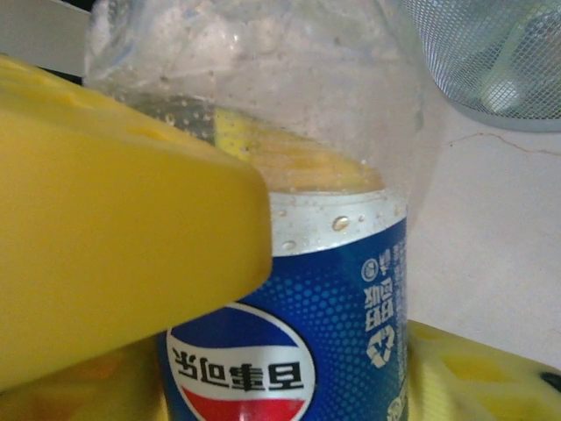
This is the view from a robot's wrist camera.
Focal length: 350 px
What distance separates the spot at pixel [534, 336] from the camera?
8.1 inches

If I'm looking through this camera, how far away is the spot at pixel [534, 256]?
8.8 inches

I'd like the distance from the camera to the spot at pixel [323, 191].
2.4 inches

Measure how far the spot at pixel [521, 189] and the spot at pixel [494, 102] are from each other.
2.6 inches

